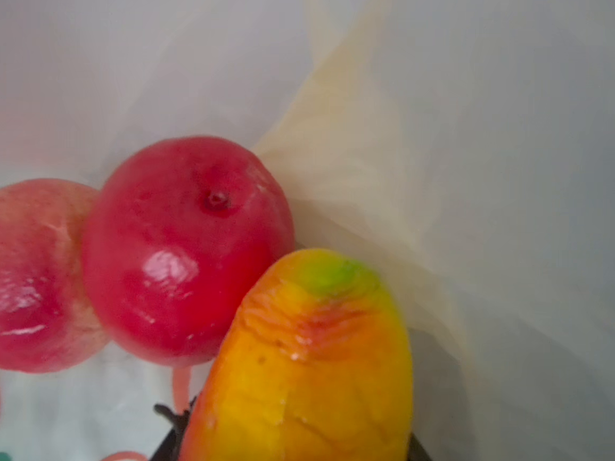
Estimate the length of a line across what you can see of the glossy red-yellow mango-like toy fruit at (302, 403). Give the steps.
Real size ≈ 4.1 cm
Edge pixels: (201, 394), (412, 414)
Size in pixels = √((412 − 201)² + (414 − 394)²) = 212 px
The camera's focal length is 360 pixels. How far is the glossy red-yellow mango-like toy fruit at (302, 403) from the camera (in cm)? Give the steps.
Distance from the camera = focal length × real size / size in pixels = 360 × 4.1 / 212 = 7.0 cm
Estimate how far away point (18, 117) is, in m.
0.211
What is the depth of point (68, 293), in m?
0.116
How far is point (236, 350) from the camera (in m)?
0.071
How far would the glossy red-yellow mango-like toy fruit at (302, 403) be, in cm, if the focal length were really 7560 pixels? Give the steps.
Distance from the camera = focal length × real size / size in pixels = 7560 × 4.1 / 212 = 146.2 cm
